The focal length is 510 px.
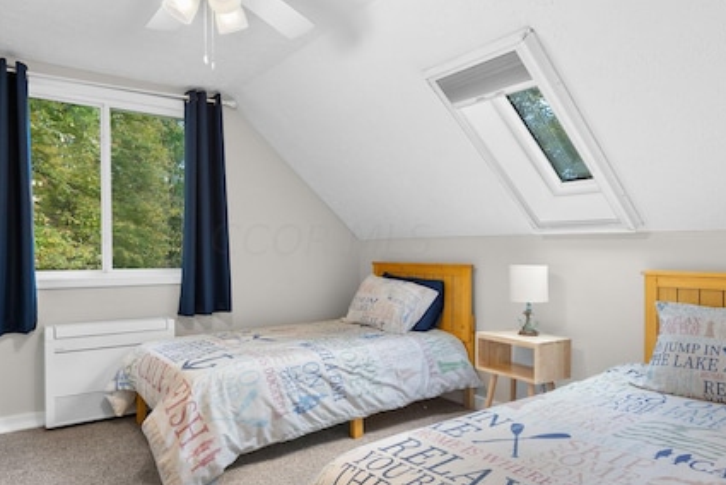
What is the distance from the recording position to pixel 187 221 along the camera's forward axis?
360cm

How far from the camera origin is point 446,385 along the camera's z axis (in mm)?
3362

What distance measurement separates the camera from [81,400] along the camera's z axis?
3.11 metres

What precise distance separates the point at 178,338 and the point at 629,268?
269cm

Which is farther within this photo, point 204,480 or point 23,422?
point 23,422

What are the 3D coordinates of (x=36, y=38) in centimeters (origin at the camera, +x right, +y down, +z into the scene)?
(-190, -118, 280)

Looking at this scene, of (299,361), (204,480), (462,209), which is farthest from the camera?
(462,209)

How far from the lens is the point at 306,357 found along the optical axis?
2842 mm

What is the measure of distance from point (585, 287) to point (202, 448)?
226 cm

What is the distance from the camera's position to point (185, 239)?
3608 mm

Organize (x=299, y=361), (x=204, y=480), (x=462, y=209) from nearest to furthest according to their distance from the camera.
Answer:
(x=204, y=480), (x=299, y=361), (x=462, y=209)

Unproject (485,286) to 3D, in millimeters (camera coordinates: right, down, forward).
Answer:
(828, 298, 3580)

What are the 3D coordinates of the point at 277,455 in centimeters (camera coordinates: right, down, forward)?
(-47, 116, 276)

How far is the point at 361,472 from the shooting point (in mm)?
1403

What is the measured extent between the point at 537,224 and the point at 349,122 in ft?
4.49

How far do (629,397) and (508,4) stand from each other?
169cm

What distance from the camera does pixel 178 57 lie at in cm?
316

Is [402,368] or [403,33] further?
[402,368]

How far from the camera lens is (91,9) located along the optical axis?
248 cm

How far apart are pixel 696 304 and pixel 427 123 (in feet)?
5.38

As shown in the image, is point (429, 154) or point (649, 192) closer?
point (649, 192)

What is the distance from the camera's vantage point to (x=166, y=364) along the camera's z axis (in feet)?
8.81

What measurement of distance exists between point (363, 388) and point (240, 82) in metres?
2.31
